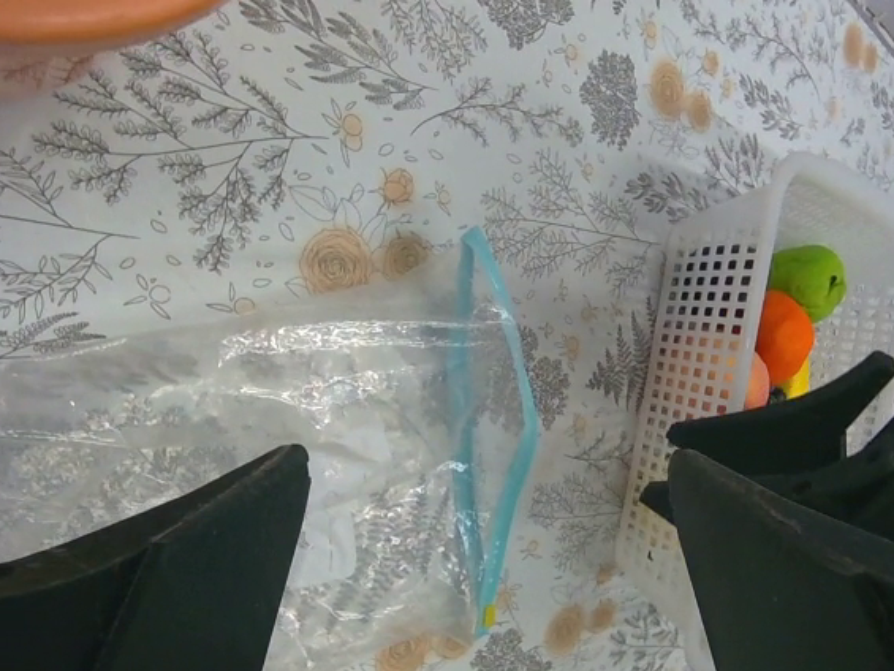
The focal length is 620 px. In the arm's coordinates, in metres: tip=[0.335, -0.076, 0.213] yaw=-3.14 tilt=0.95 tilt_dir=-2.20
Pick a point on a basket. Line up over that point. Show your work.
Basket: pixel (815, 201)
Spot straight below the gripper: (236, 371)
Offset right in the picture ~ 0.376 m
Offset up in the picture ~ 0.102 m
Picture right, in the arm's axes = (cos(yaw), sin(yaw)) = (cos(-3.14), sin(-3.14)) = (-1.000, -0.002)
Picture up, in the arm's axes = (-sin(yaw), cos(yaw)) = (0.002, -1.000)
Move = offset right * picture right + offset up * picture up = 0.376 * (-1.000, -0.002) + 0.102 * (0.002, -1.000) = (-0.376, -0.103) m
Target = tip + move = (0.335, -0.076) + (-0.376, -0.103) = (-0.041, -0.179) m
Distance to move = sqrt((-0.376)**2 + (-0.103)**2) = 0.390 m
Lined up to begin with (within 0.02 m)? 0.390 >= 0.02, so no
